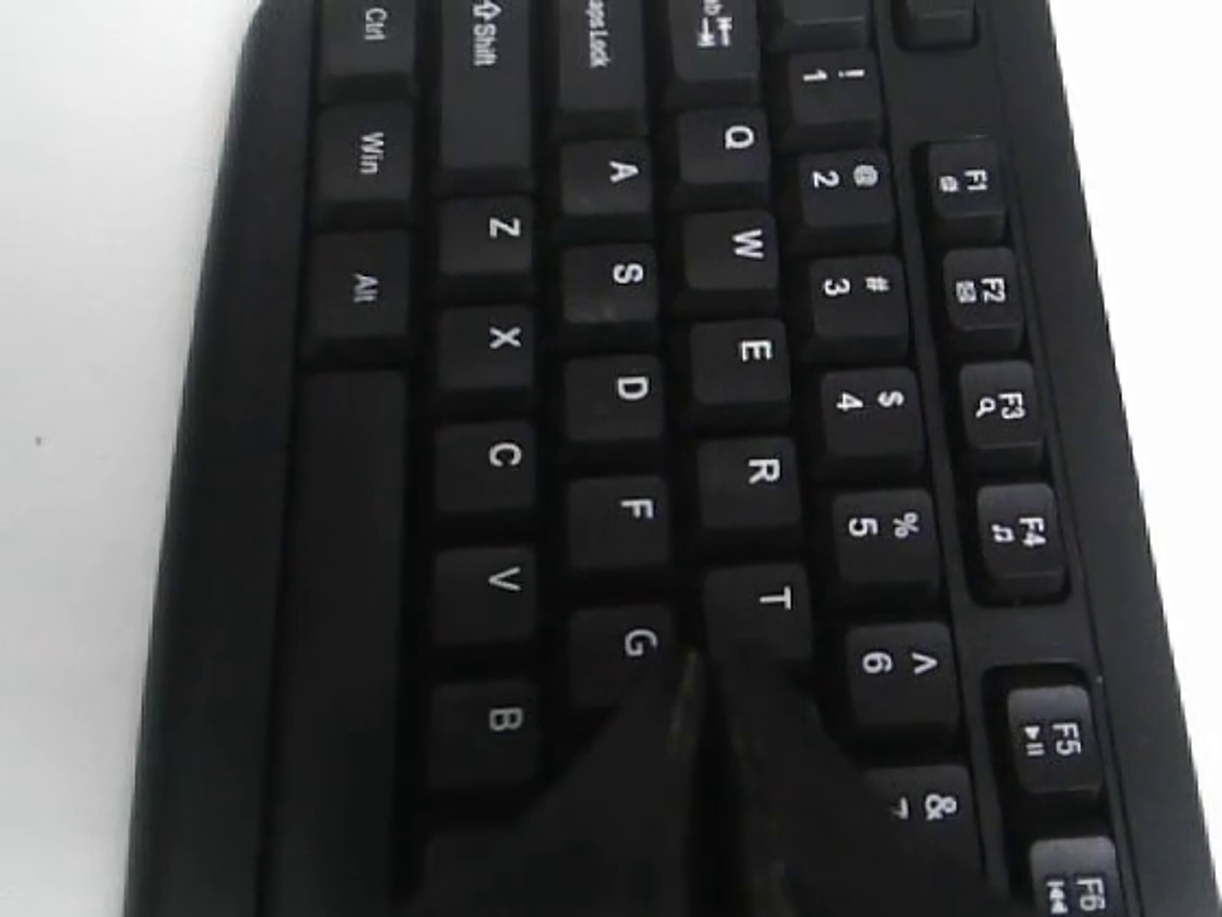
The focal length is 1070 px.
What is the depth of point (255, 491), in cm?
16.1
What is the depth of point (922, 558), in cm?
15.2
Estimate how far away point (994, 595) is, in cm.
15.3
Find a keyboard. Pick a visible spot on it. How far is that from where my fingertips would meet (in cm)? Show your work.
Where the fingertips would meet: pixel (710, 780), depth ~ 12.0 cm
Keyboard: pixel (637, 332), depth ~ 16.5 cm
Forward = object depth - fingertip depth = 16.5 - 12.0 = 4.5 cm
Right of the fingertips ~ -1.1 cm
Down from the fingertips ~ -5.6 cm
Straight-line distance = sqrt(forward**2 + right**2 + down**2) = sqrt(4.5**2 + (-1.1)**2 + (-5.6)**2) = 7.3 cm
